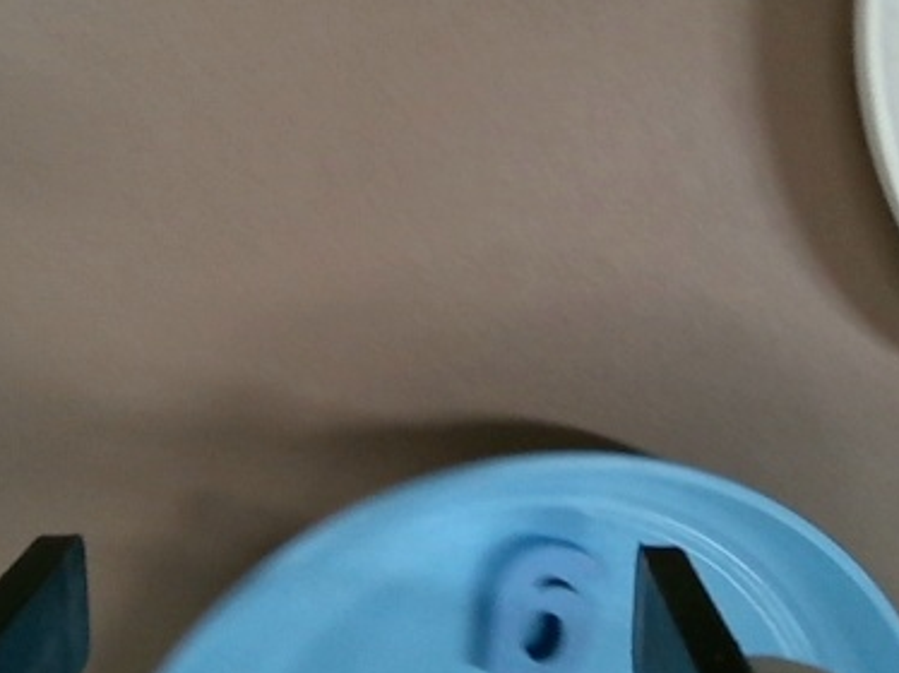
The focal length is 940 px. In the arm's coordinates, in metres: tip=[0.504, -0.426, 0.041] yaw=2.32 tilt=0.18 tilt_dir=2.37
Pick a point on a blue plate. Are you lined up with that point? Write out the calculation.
Blue plate: pixel (431, 647)
Where the gripper would land: (347, 530)
Gap right in the image ≈ 0.020 m
Gap up in the image ≈ -0.037 m
Image right, in the arm's axes = (cos(yaw), sin(yaw)) = (cos(2.32), sin(2.32)) = (-0.681, 0.732)
Image up, in the arm's axes = (-sin(yaw), cos(yaw)) = (-0.732, -0.681)
Move = gap right × image right + gap up × image up = 0.020 × (-0.681, 0.732) + (-0.037) × (-0.732, -0.681) = (0.013, 0.040) m
New position = tip + move = (0.504, -0.426) + (0.013, 0.040) = (0.517, -0.386) m
Distance to move = √(0.013² + 0.040²) = 0.042 m
Lined up (within 0.02 m)? 0.042 ≥ 0.02, so no
